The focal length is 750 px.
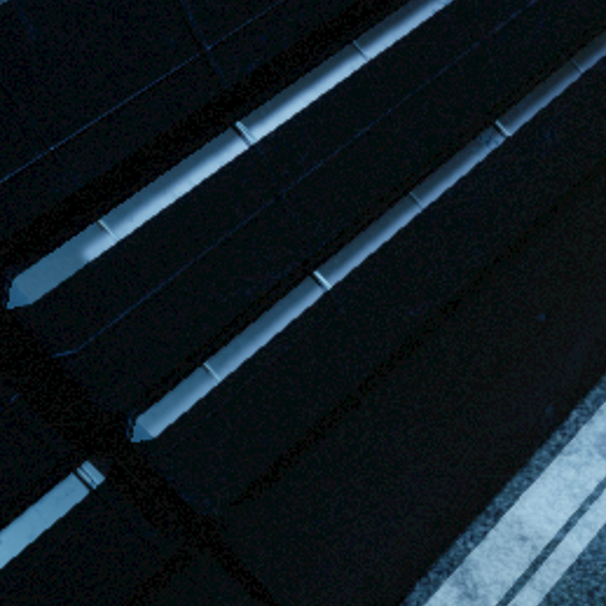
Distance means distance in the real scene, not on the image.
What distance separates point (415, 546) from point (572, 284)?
2397 mm

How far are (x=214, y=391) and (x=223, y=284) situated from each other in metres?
0.57

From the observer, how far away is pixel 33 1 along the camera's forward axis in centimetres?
285

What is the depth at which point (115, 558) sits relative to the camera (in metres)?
3.85

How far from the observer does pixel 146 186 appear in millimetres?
3399

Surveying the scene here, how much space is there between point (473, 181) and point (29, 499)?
2.90 metres

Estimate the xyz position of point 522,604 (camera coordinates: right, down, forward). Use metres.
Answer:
(1.66, 2.27, 5.38)

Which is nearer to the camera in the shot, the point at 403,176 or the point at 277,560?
the point at 403,176

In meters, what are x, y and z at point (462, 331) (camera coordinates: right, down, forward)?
(1.13, 0.20, 5.14)

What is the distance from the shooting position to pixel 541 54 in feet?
14.4

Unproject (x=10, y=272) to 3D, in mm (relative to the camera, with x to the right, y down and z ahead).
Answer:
(-1167, -119, 3278)

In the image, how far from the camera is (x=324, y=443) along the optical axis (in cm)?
473

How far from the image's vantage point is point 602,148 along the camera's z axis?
5.02 metres

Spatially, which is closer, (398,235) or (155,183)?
(155,183)

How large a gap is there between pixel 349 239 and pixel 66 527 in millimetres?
2004

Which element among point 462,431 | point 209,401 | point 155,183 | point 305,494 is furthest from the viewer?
point 462,431

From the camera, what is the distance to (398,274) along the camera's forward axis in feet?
14.1

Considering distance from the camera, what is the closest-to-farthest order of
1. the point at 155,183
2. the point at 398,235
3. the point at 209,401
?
the point at 155,183 < the point at 209,401 < the point at 398,235

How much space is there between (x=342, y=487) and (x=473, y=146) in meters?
2.36

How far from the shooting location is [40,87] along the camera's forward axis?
116 inches

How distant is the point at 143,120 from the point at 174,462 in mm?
1673

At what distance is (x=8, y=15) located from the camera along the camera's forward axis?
282 centimetres

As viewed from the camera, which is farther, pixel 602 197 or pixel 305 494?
pixel 602 197
